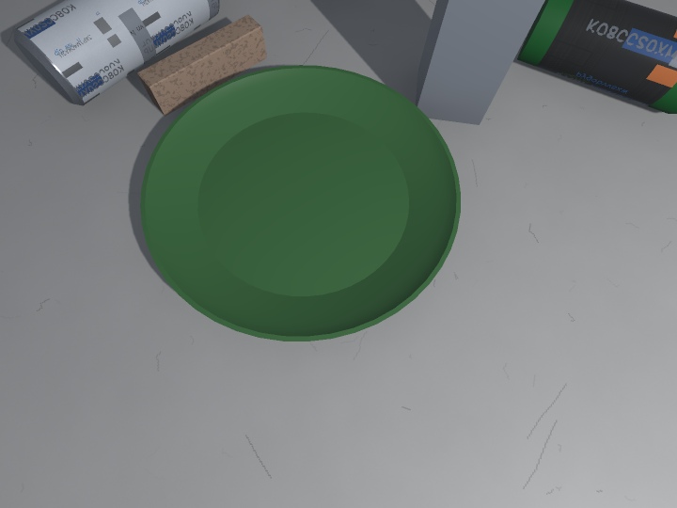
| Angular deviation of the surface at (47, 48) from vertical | 57° |
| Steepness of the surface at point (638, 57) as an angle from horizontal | 59° |
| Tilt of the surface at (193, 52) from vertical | 90° |
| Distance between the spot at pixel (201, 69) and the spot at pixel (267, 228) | 5 inches |
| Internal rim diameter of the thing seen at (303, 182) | 8 inches |
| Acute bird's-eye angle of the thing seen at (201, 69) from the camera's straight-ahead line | 45° |
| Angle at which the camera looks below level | 67° |
